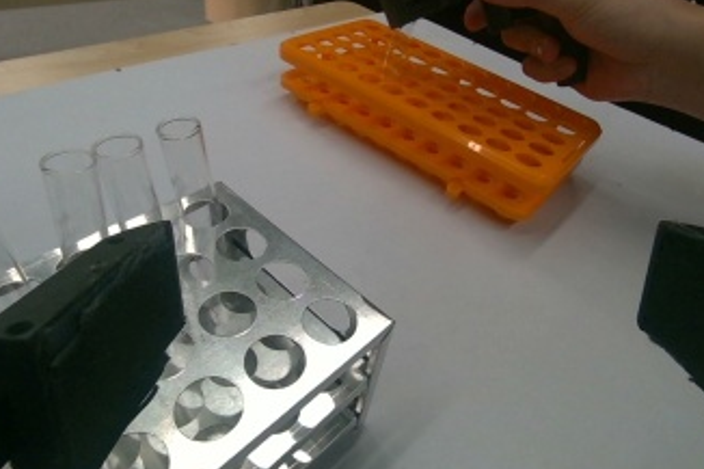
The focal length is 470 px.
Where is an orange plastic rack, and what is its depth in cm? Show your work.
Pixel: (467, 126)
Edge pixels: (282, 47), (565, 177)
Size in the image = √((565 - 282)² + (177 - 47)²) = 311 px
Real size ≈ 24.0 cm
Depth = focal length × real size / size in the image = 470 × 24.0 / 311 = 36.3 cm
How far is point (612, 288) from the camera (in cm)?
29.9
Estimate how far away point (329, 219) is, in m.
0.308
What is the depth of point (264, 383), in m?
0.144
